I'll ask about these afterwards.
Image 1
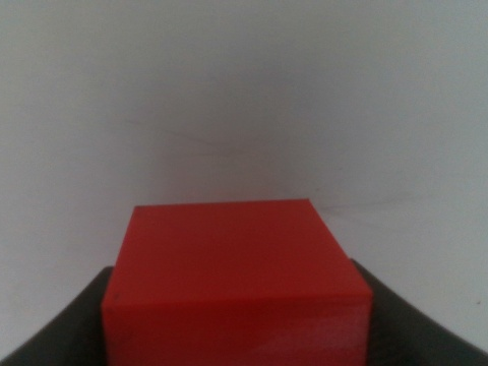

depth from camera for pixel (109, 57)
13.9 cm

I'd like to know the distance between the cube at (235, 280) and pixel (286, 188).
7.2 cm

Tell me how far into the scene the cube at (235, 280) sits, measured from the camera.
9.5 cm

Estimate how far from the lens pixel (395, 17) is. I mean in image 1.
15.2 cm

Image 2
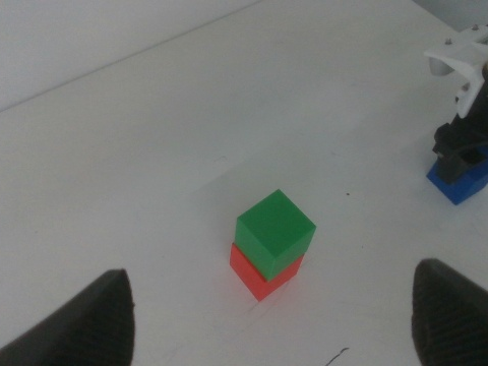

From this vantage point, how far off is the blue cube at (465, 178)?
51.2 cm

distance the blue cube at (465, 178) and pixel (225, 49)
39.6 cm

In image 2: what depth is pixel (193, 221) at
53.3 cm

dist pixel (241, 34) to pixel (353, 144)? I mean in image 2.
26.9 cm

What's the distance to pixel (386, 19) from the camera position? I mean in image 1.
15.2 cm

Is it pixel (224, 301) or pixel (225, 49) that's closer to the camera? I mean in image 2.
pixel (224, 301)

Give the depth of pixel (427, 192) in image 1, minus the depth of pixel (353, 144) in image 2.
-43.0 cm

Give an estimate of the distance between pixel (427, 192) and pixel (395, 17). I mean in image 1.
6.3 cm

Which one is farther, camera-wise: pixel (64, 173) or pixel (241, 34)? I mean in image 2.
pixel (241, 34)

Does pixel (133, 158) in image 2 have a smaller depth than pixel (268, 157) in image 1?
no

